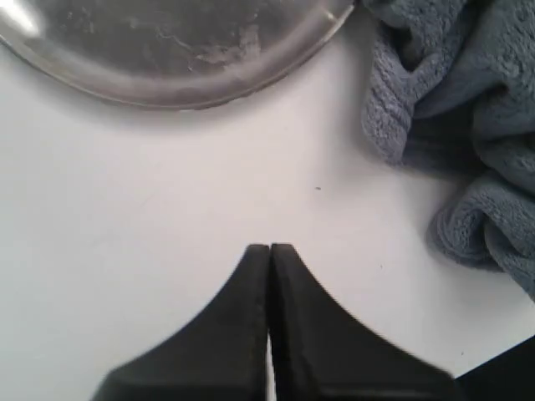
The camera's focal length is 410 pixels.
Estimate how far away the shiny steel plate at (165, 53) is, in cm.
24.5
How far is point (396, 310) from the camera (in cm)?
29.8
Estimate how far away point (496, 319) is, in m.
0.300
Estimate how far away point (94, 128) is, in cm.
26.5
